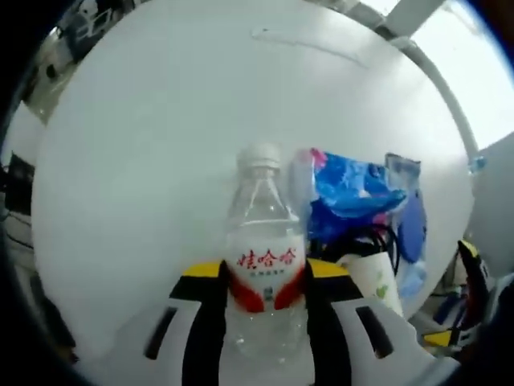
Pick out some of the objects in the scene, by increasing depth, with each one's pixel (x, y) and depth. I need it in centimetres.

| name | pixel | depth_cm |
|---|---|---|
| white paper cup | [373, 275] | 10.5 |
| blue plastic package | [350, 193] | 13.9 |
| black cable | [348, 242] | 14.6 |

